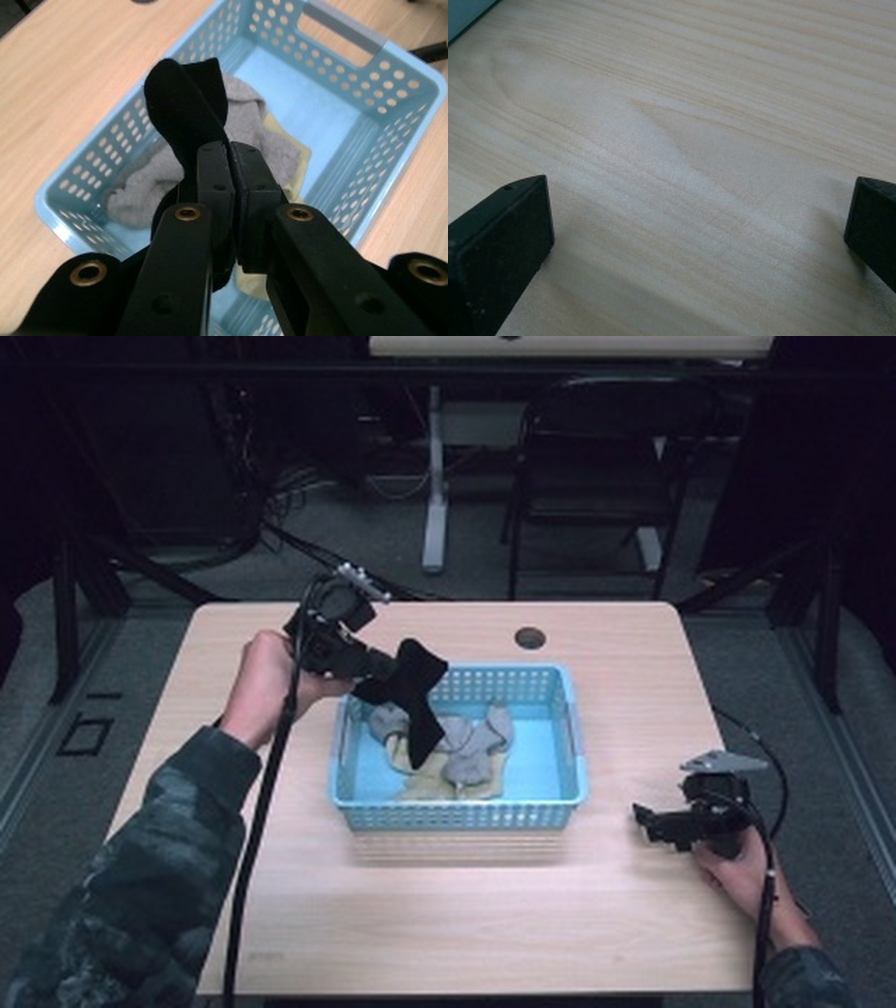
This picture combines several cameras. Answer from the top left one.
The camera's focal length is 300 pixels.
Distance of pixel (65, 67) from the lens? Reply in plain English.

Seen from the camera, pixel (65, 67) lies at a depth of 33.9 centimetres.

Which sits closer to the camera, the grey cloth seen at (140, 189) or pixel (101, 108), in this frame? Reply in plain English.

Of the grey cloth seen at (140, 189) and pixel (101, 108), the camera is closer to the grey cloth seen at (140, 189).

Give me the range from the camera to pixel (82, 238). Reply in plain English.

The camera sees pixel (82, 238) at a depth of 21.3 centimetres.

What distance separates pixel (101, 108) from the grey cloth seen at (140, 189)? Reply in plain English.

From pixel (101, 108) to the grey cloth seen at (140, 189) it is 11.5 centimetres.

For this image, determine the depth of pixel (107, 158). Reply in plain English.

The camera sees pixel (107, 158) at a depth of 27.1 centimetres.

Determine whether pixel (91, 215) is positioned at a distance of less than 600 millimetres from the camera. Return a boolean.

True

